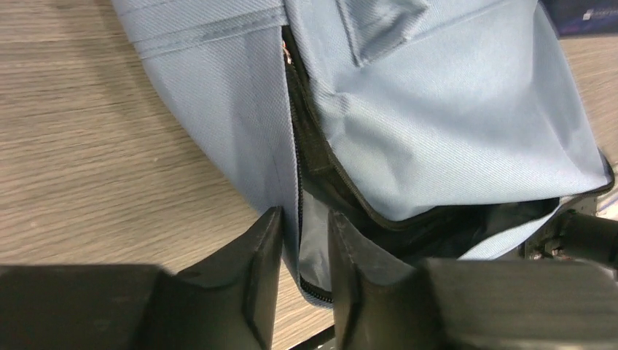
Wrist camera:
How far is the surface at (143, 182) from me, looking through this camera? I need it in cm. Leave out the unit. 17.7
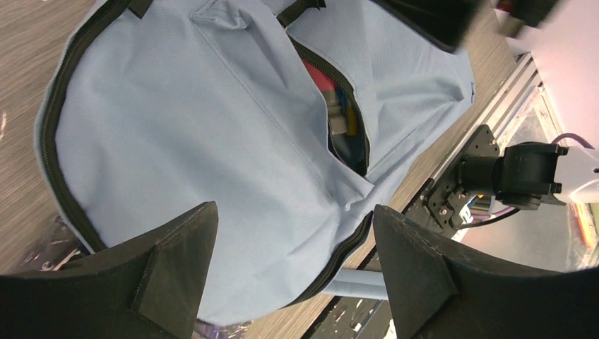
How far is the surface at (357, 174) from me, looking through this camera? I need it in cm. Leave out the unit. 29.4
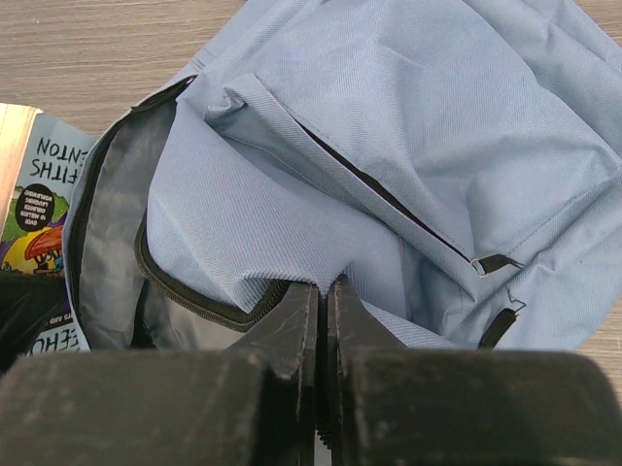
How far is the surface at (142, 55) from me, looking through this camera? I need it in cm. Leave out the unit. 43.1
